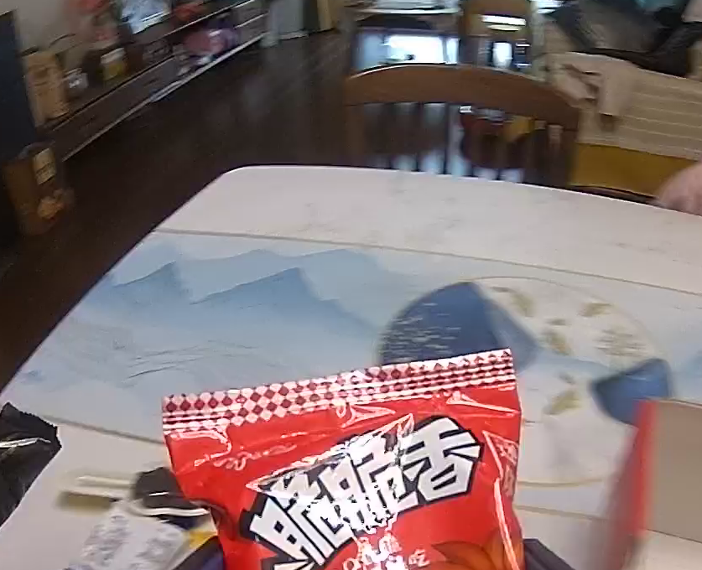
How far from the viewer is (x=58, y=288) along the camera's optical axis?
6.401ft

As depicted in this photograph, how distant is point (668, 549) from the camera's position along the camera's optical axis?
334 millimetres

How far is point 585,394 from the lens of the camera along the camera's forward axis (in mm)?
457

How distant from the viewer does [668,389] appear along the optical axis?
0.457 metres

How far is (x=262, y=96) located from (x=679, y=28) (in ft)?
7.459

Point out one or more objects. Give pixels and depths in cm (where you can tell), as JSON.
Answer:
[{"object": "wooden chair", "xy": [458, 109]}, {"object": "table", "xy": [307, 228], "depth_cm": 67.9}, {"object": "lollipop-shaped chocolate treat", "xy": [157, 491], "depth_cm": 37.2}, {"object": "white-and-blue wrapper", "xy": [122, 545], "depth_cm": 34.3}, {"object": "red crisp bag", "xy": [366, 529], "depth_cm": 11.6}]

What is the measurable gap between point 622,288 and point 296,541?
534 millimetres

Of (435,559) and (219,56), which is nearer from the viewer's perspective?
(435,559)

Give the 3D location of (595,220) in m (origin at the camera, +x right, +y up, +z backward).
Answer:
(0.277, 0.082, -0.680)

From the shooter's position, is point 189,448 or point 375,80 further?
point 375,80

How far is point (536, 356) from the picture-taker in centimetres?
49.4

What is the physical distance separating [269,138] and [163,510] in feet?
8.895

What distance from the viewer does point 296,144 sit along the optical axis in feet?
9.378

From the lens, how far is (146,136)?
3075 millimetres

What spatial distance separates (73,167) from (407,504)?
3.099 meters

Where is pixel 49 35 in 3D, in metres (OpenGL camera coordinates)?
(-1.496, 1.320, -2.723)

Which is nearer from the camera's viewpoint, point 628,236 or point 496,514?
point 496,514

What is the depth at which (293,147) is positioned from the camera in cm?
283.4
